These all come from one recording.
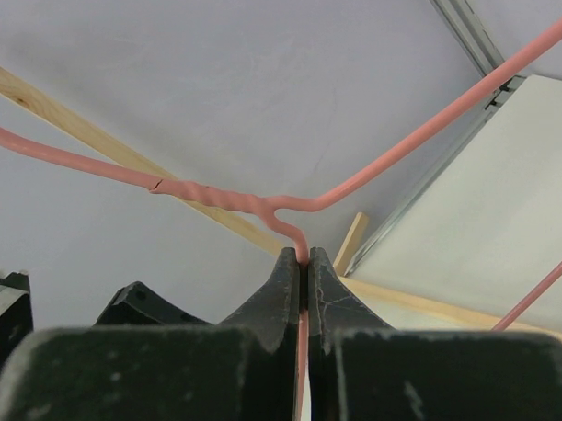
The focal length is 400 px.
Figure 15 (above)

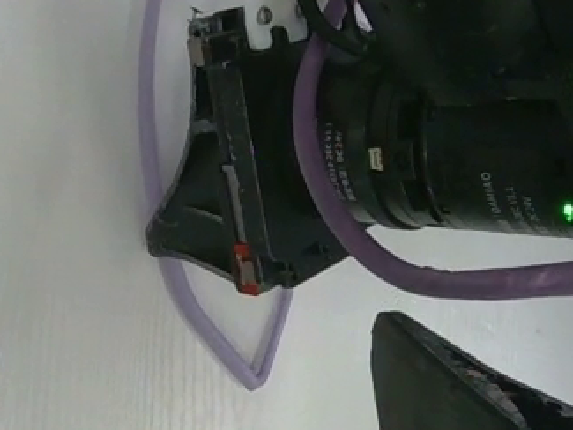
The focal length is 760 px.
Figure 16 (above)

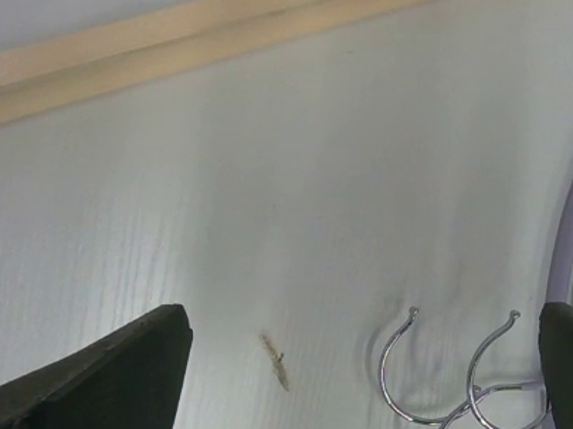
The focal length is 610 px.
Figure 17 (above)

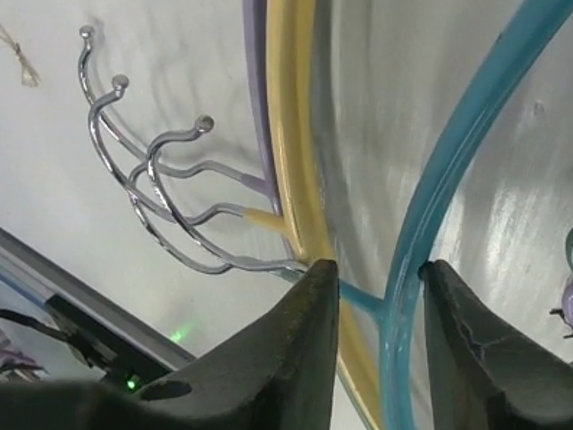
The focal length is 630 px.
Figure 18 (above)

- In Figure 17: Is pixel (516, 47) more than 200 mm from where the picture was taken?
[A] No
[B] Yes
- [B] Yes
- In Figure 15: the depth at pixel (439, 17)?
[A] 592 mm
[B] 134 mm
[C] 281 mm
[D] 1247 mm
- [A] 592 mm
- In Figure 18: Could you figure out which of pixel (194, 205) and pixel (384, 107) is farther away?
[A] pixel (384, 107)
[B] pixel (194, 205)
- [B] pixel (194, 205)
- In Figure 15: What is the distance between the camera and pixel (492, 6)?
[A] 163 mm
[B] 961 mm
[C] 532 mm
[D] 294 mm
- [C] 532 mm
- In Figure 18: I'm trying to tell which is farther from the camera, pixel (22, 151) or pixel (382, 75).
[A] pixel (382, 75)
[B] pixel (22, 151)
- [B] pixel (22, 151)
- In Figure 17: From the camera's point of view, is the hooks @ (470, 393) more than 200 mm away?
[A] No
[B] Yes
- [B] Yes
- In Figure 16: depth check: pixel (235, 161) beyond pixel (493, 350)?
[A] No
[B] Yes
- [A] No
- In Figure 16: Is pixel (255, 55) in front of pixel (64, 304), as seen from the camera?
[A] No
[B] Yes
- [B] Yes
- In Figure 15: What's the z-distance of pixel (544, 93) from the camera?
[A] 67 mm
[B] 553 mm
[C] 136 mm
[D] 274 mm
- [B] 553 mm
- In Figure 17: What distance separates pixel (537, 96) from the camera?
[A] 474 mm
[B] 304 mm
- [B] 304 mm
